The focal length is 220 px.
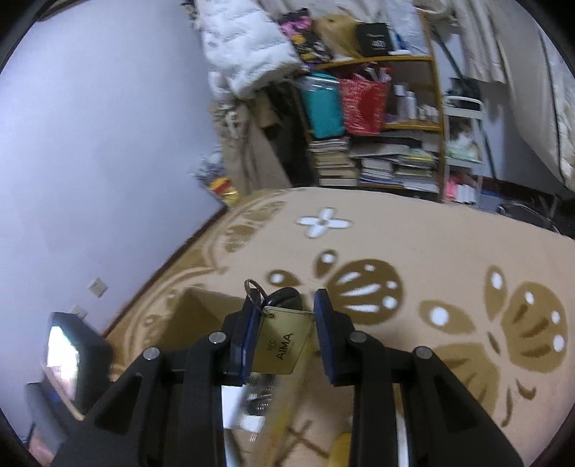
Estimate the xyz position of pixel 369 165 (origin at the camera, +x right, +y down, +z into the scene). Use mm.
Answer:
(419, -369, 1016)

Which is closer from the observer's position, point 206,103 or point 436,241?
point 436,241

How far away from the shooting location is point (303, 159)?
122.6 centimetres

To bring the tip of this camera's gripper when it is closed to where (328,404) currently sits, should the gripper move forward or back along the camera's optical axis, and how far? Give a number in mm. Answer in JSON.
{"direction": "forward", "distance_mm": 73}

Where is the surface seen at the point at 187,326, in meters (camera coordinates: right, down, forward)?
(-0.123, 0.110, 0.242)

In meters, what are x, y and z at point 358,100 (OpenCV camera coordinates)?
(0.291, -0.559, 0.736)

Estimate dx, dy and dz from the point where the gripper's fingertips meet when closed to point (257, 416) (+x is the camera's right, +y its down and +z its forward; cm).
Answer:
(-3.2, 16.0, 5.7)

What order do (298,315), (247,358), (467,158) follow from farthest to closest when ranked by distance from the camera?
(467,158), (298,315), (247,358)

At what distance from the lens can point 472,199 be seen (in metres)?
0.783

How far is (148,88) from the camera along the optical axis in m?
0.825

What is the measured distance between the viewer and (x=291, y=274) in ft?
1.178

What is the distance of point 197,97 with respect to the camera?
1.069m

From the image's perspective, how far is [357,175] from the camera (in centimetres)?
108.7

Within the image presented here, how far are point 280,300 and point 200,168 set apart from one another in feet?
3.980

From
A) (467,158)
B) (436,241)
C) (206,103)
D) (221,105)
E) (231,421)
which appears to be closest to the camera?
(231,421)

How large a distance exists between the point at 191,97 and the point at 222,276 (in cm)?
119.6

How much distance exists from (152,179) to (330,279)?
1.112m

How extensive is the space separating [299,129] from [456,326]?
117.5 centimetres

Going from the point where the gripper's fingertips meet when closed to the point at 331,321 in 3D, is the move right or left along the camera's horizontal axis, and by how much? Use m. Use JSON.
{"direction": "right", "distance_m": 0.019}

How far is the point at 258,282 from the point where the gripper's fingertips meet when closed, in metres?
0.246

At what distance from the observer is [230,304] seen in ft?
0.777

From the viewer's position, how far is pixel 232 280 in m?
0.395

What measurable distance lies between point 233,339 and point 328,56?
3.800 feet

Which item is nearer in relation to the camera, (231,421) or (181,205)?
(231,421)

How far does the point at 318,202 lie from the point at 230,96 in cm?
75.5

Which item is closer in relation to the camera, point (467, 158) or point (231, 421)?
point (231, 421)

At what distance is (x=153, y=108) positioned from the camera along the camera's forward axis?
0.895 metres
